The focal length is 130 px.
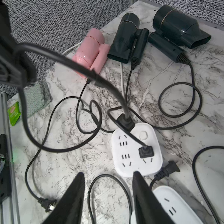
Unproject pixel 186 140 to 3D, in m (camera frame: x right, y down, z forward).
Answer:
(0.158, 0.056, 0.273)

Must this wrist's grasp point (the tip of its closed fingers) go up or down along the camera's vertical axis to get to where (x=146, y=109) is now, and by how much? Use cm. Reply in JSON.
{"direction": "up", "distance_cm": 5.5}

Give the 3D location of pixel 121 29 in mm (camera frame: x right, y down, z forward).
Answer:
(28, -244, 394)

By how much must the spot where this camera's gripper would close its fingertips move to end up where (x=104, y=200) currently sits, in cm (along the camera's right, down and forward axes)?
(-1.4, 12.6, 17.2)

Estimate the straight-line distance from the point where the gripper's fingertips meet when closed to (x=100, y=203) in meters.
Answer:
0.218

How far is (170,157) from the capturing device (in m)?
0.268

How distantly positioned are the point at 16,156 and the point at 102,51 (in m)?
0.417

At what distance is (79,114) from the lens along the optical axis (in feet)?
1.250

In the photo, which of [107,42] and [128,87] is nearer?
[128,87]

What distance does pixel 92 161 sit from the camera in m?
0.311

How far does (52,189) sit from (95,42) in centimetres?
43.0

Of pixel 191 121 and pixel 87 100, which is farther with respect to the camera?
pixel 87 100

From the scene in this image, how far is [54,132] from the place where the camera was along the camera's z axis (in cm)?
38.1

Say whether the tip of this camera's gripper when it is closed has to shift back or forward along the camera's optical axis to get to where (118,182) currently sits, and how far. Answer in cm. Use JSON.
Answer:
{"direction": "forward", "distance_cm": 16.9}

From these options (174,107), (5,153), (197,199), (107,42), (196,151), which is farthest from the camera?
(107,42)

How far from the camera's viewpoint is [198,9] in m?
0.419

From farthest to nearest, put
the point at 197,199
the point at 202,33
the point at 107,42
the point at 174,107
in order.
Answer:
1. the point at 107,42
2. the point at 202,33
3. the point at 174,107
4. the point at 197,199

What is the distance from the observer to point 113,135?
0.292 m

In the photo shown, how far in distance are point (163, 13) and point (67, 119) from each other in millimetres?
415

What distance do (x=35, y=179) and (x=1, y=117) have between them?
31.3cm

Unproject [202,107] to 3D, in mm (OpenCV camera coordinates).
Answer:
(207, -11, 291)

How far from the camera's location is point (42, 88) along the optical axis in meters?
0.465

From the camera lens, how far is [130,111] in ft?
1.106

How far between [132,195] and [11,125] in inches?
18.32

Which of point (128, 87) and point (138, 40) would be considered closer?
point (128, 87)

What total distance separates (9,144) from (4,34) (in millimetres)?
446

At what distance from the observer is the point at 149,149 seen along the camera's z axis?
24.9 centimetres
